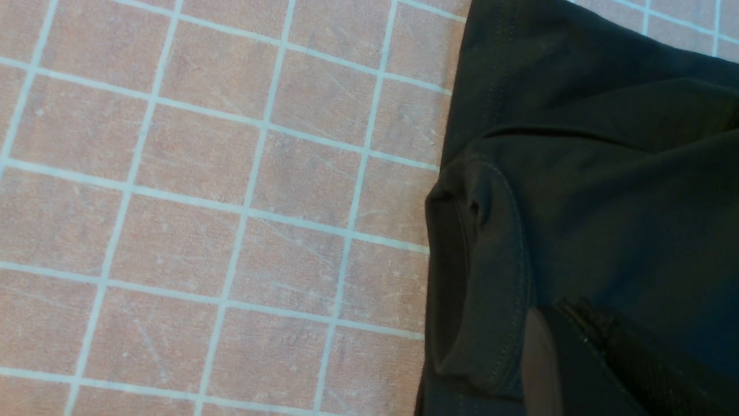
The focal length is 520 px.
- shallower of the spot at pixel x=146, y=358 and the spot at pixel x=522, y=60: The spot at pixel x=146, y=358.
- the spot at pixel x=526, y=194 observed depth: 24.6 cm.
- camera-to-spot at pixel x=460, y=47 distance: 26.5 cm.
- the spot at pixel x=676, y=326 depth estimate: 25.6 cm.
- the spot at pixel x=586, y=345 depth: 9.7 cm.
